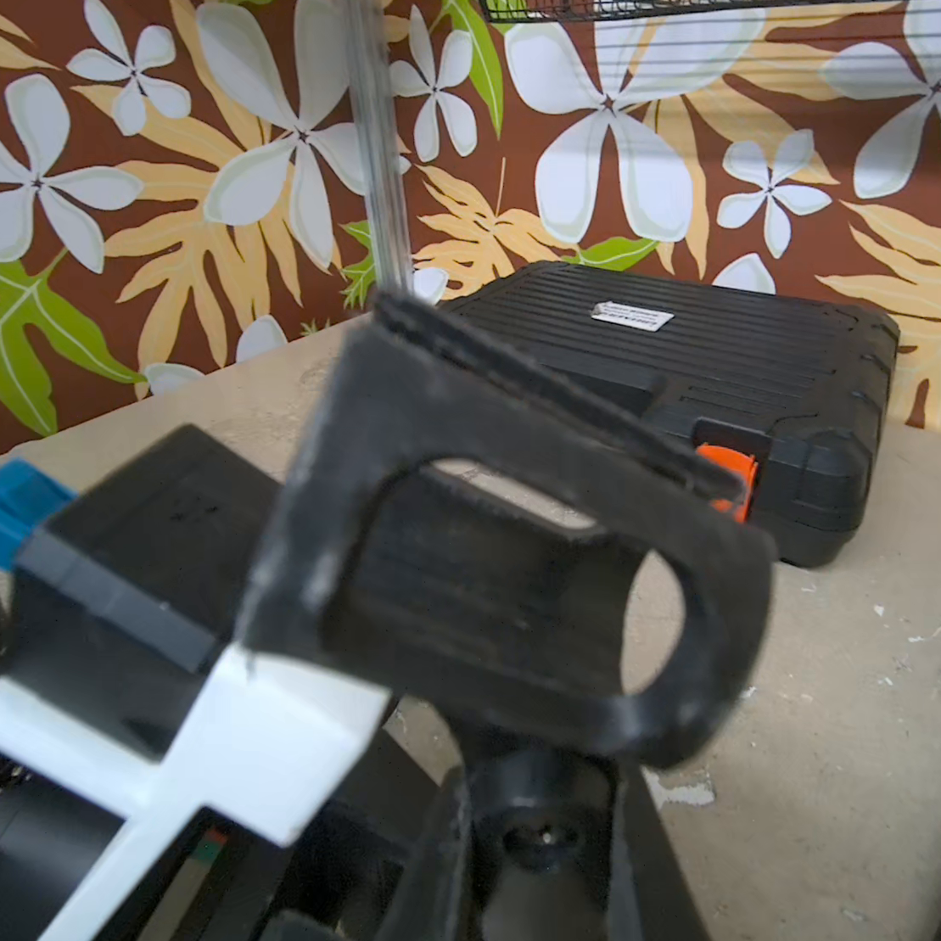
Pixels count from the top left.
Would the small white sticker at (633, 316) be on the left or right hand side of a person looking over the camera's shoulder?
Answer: Right.
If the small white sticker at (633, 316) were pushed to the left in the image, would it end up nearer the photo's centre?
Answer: Yes.
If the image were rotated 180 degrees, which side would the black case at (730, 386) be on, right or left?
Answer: Left.
